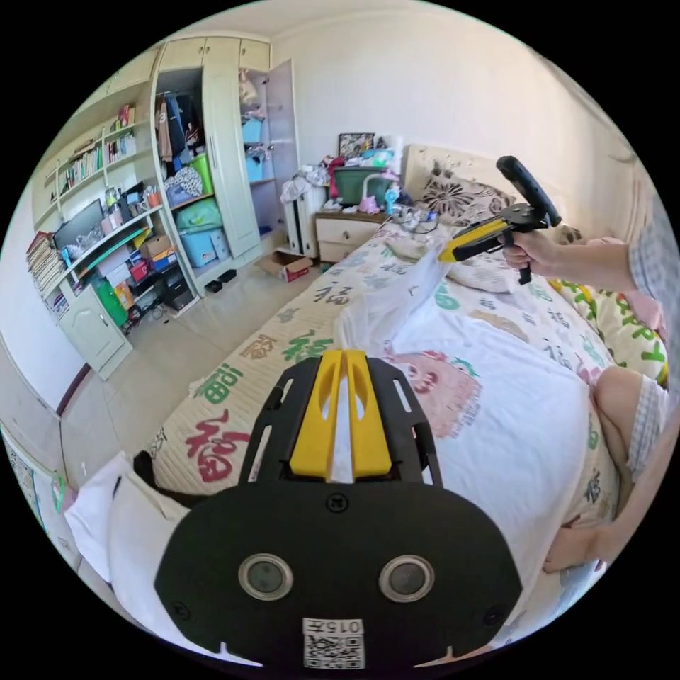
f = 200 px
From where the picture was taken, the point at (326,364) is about 4.3 inches away.
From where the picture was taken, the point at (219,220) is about 61.8 inches away.
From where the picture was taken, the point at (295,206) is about 59.3 inches away.
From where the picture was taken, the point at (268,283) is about 69.1 inches away.
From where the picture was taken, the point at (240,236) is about 72.8 inches away.
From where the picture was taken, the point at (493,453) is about 10.5 inches away.
